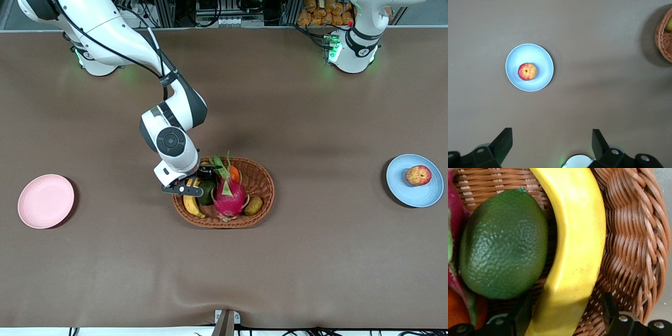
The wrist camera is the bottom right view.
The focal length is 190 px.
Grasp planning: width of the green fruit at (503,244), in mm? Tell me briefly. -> Measured across, the green fruit at (503,244) comes to 60 millimetres.
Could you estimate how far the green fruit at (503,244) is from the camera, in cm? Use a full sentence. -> The green fruit at (503,244) appears at a camera distance of 12.2 centimetres.
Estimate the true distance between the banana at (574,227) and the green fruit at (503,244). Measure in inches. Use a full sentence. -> In the real scene, the banana at (574,227) and the green fruit at (503,244) are separated by 1.9 inches, point to point.
